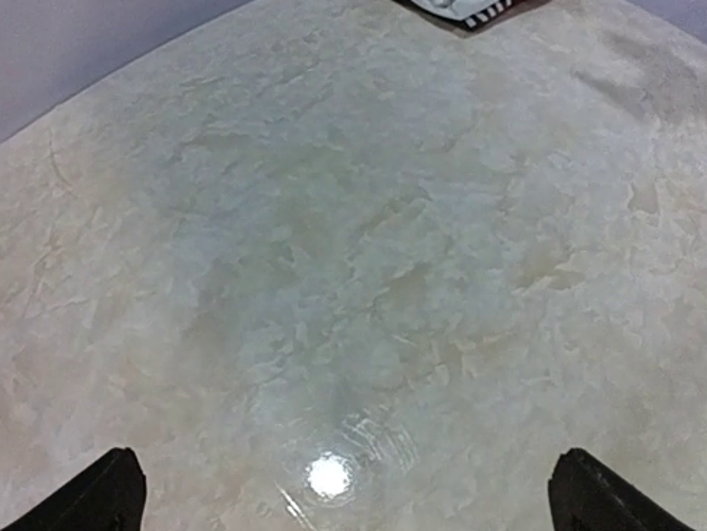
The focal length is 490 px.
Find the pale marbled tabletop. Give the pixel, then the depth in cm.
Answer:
(363, 253), 33.7 cm

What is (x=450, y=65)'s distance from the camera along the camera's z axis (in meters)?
0.448

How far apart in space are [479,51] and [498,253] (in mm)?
250

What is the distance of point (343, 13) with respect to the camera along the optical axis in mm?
520

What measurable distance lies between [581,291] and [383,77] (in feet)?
0.885

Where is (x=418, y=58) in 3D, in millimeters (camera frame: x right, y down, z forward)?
(66, -205, 459)

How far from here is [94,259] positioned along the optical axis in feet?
1.152

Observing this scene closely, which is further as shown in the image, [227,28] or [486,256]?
[227,28]

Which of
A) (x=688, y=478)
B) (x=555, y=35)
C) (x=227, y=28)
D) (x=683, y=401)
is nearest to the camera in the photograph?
(x=688, y=478)

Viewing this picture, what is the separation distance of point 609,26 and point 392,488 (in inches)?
21.54

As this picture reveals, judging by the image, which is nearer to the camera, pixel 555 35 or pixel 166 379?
pixel 166 379

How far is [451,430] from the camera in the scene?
26.7cm

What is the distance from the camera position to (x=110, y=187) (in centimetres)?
39.3

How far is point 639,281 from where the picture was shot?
306 millimetres

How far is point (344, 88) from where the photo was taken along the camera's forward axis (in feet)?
1.437

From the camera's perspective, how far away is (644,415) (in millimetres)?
257

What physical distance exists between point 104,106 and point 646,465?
569 millimetres

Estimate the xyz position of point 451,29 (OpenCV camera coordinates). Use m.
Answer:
(0.109, -0.255, 0.487)
